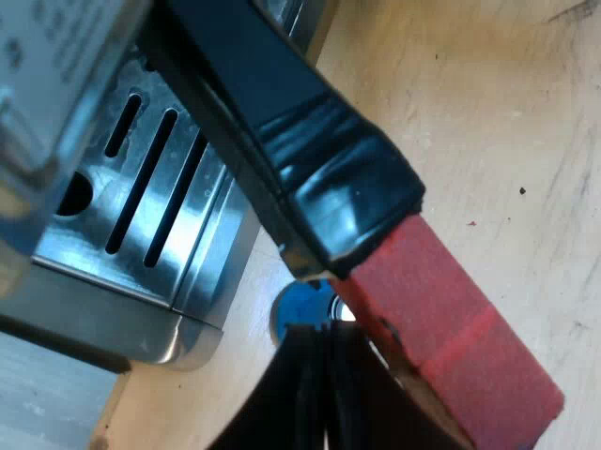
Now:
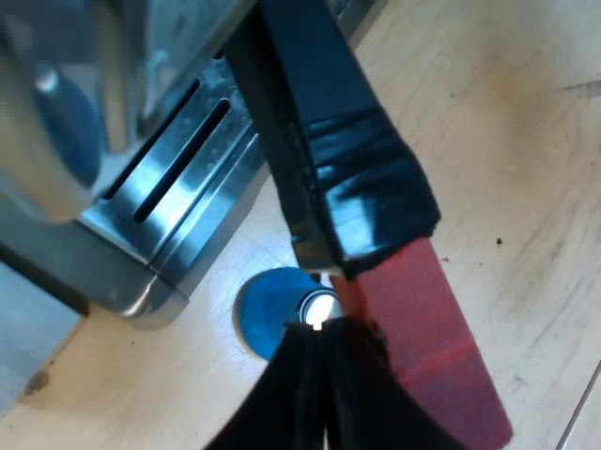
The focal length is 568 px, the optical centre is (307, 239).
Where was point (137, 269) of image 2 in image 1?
[161, 314]
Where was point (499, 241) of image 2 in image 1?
[522, 191]
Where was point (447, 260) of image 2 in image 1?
[474, 223]
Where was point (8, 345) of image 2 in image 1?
[55, 420]
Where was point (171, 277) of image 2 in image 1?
[197, 313]
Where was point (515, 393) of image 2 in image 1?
[578, 339]
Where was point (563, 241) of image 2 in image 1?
[589, 173]
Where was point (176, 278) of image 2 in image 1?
[202, 313]
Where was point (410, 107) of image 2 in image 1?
[396, 80]
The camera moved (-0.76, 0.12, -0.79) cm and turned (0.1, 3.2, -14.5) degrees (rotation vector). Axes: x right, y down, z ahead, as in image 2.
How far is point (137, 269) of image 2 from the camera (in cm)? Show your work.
Match in image 1: (161, 314)
Lens distortion: small
Without the rotation = (161, 314) rotated by (-0.1, -3.2, 14.5) degrees = (112, 273)
Parallax in x = 112 - 137 = -25 px
Pixels from centre = 112 - 307 = -195 px
Depth = (focal length · move right - pixels from centre · move ahead) / parallax = (568 · (-0.76) - (-195) · (-0.79)) / (-25) = (-431.68 - 154.05) / (-25) = -585.73 / (-25) = 23.4 cm
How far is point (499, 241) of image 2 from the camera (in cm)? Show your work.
Match in image 1: (522, 191)
Lens distortion: small
Without the rotation = (522, 191) rotated by (-0.1, -3.2, 14.5) degrees = (492, 243)
Parallax in x = 492 - 499 = -7 px, too small to triangulate
Depth by eye ≈ 35.0 cm
